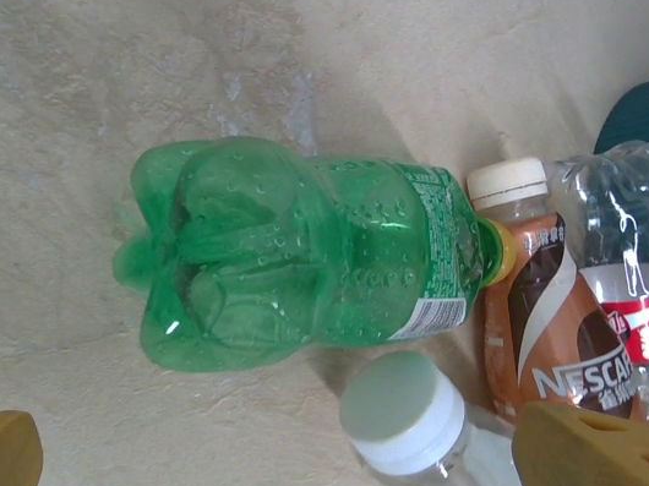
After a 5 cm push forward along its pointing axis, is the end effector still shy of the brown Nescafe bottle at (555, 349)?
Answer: Yes.
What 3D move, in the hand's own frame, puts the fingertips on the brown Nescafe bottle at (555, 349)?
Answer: Right by 11.7 cm, down by 4.9 cm, forward by 9.0 cm.
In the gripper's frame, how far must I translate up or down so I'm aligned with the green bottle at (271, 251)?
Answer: Up by 2.6 cm.
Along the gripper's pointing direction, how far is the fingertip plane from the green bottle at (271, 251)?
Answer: 2.6 cm.
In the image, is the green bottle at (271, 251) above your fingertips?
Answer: Yes.
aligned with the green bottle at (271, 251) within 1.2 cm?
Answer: No.
